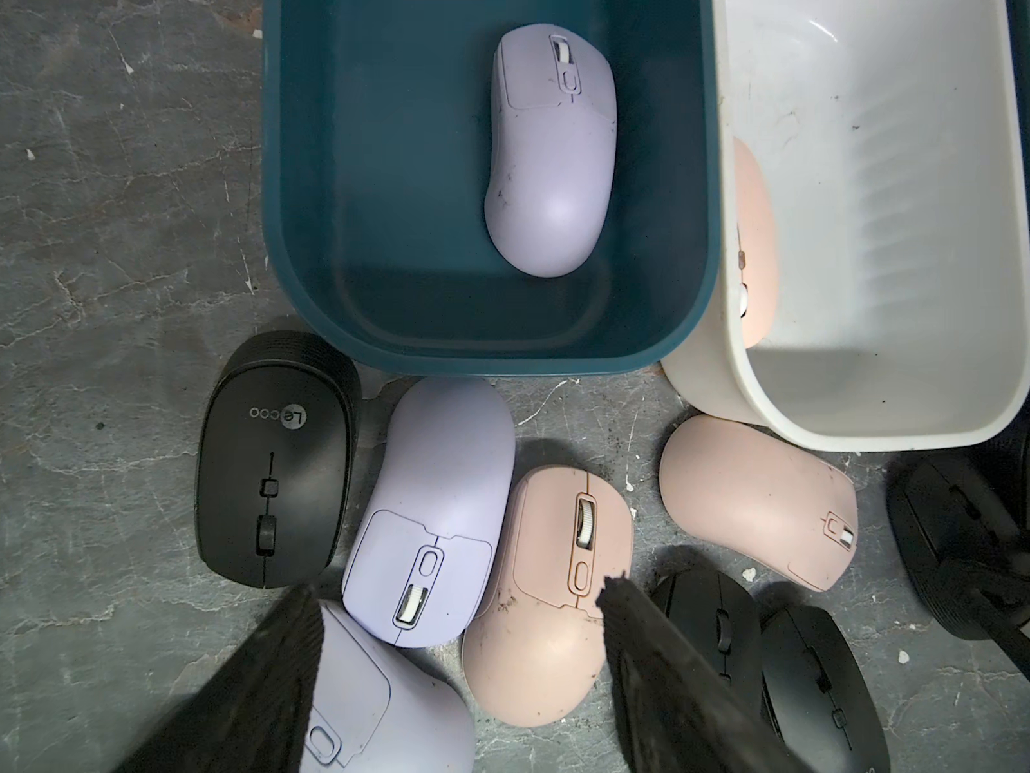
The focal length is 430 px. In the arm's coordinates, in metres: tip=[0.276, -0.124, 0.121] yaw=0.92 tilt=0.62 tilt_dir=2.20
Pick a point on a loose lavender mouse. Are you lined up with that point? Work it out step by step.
Loose lavender mouse: at (434, 510)
Where the gripper would land, going straight down: (426, 532)
Error right in the image ≈ 0.002 m
Error up in the image ≈ 0.008 m
Image right, in the arm's axes = (cos(yaw), sin(yaw)) = (cos(0.92), sin(0.92)) = (0.606, 0.796)
Image up, in the arm's axes = (-sin(yaw), cos(yaw)) = (-0.796, 0.606)
Move = error right * image right + error up * image up = 0.002 * (0.606, 0.796) + 0.008 * (-0.796, 0.606) = (-0.005, 0.006) m
Target = tip + move = (0.276, -0.124) + (-0.005, 0.006) = (0.271, -0.118) m
Length of the move = sqrt((-0.005)^2 + 0.006^2) = 0.008 m
Lined up (within 0.02 m)? 0.008 < 0.02, so yes
